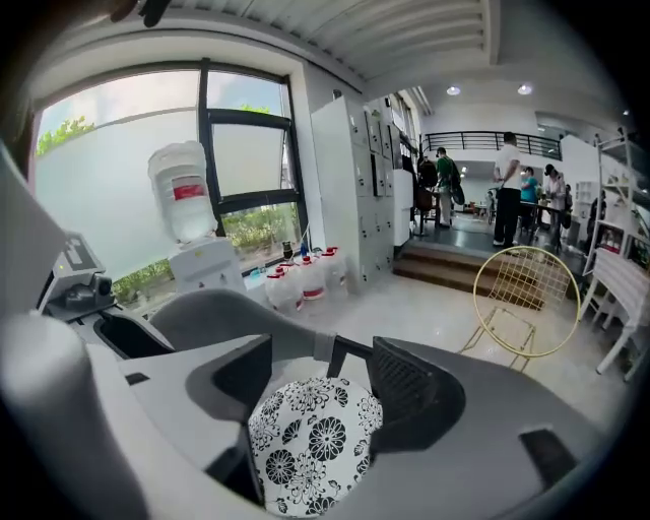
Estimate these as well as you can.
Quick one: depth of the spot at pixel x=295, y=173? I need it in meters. approx. 1.50 meters
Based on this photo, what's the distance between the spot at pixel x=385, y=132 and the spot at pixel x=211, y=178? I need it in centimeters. approx. 182 centimeters
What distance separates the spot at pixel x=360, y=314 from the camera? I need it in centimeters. approx. 128 centimeters
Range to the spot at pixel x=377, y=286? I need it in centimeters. approx. 162 centimeters
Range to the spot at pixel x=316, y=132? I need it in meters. approx. 1.18 meters
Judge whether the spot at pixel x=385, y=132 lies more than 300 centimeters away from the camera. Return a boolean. false
